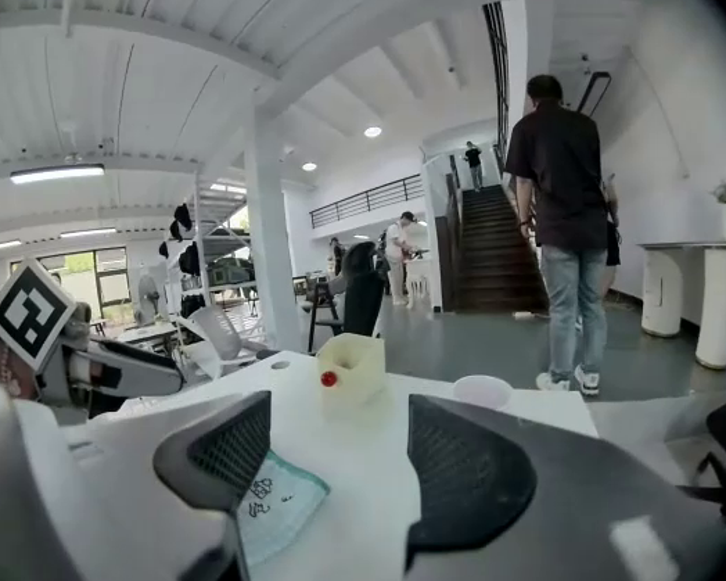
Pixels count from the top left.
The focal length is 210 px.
[request] Check which of the surface at (x=370, y=205) and the surface at (x=273, y=169) is farther from the camera.
[reply] The surface at (x=370, y=205), by depth.
[request] does the surface at (x=372, y=383) sit further than 0.9 m away from the lens
(yes/no)
[reply] no
[request] From the viewpoint of this shot, is the surface at (x=513, y=251) under 4.4 m away? (yes/no)
[reply] yes
[request] I need to know which of the surface at (x=409, y=217) and the surface at (x=487, y=160) is farther from the camera.
[reply] the surface at (x=487, y=160)
[request] depth of the surface at (x=251, y=205)
A rough figure will do.
[reply] The depth is 1.5 m.
